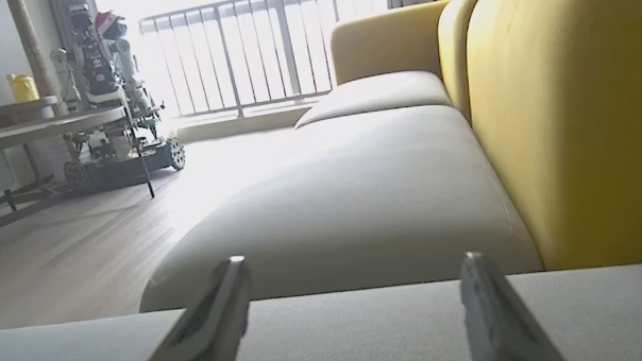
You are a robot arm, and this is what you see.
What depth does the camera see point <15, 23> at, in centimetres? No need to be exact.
340
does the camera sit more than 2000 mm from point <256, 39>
yep
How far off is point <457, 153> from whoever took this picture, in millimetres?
1018
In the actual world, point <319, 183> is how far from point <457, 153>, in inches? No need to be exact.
11
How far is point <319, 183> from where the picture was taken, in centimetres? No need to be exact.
98
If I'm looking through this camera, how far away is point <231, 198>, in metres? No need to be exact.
1.00
